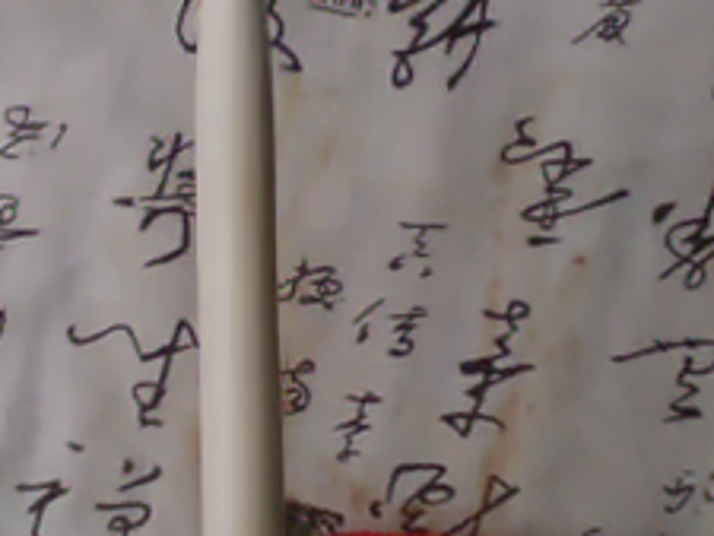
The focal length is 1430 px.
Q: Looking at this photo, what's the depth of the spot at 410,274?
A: About 17.0 inches
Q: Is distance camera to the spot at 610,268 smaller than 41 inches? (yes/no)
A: Yes
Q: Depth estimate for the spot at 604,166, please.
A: About 17.2 inches
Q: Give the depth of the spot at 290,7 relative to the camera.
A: About 16.9 inches
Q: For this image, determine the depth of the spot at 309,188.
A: About 17.0 inches
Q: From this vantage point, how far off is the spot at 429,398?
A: About 17.0 inches
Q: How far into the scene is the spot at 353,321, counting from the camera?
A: About 17.0 inches
